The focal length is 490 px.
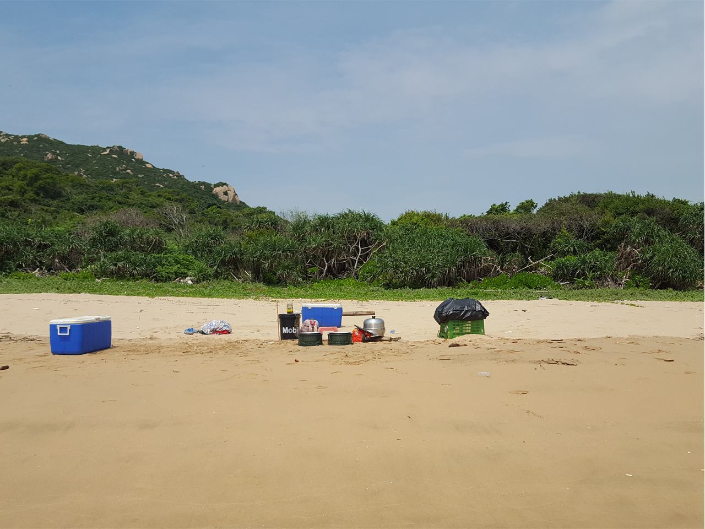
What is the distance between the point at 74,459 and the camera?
348cm

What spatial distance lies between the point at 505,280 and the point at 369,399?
13990 millimetres

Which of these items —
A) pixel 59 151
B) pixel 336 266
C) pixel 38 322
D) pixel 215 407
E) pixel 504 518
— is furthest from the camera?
pixel 59 151

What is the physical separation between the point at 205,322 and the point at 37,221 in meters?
19.4

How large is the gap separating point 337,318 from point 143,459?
552cm

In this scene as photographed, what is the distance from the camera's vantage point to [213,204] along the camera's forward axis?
52656mm

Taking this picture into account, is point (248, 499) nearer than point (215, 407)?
Yes

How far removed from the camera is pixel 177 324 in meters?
9.41

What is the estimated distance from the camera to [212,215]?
42.9 m

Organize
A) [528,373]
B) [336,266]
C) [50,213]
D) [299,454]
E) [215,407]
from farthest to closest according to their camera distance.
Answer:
1. [50,213]
2. [336,266]
3. [528,373]
4. [215,407]
5. [299,454]

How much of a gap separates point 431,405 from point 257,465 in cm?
170

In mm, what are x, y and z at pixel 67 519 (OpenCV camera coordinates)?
(-1657, 1481, 2873)

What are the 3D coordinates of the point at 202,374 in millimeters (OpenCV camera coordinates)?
(-1655, 1216, 5469)

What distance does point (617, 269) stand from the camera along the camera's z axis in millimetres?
18484

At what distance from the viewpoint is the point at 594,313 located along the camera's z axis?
1056cm

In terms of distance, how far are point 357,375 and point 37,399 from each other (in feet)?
10.1

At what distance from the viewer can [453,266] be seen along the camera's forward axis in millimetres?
17656

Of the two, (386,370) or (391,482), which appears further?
(386,370)

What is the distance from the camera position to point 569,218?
879 inches

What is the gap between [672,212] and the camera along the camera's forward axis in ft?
75.7

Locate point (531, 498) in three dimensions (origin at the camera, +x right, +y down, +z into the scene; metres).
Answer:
(1.11, 1.45, 3.06)

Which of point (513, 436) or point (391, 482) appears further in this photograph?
point (513, 436)

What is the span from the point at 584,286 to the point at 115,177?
176 feet
